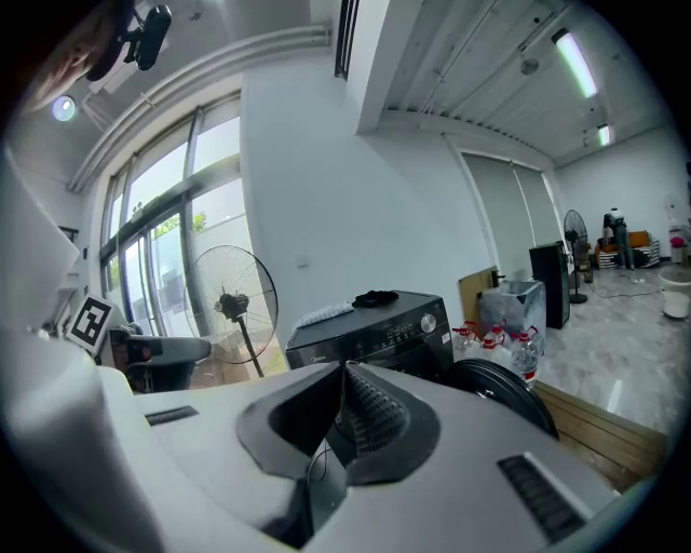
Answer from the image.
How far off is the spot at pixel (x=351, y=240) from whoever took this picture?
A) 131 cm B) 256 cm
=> A) 131 cm
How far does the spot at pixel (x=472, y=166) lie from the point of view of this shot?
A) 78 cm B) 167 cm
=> B) 167 cm
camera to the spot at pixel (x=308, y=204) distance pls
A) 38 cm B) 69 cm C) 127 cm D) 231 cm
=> C) 127 cm
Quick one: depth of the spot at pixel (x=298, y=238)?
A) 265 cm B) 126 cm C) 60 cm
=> B) 126 cm
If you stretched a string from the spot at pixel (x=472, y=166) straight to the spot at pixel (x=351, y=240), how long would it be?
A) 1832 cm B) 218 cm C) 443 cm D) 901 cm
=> B) 218 cm
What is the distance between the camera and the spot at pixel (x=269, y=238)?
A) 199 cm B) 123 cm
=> B) 123 cm
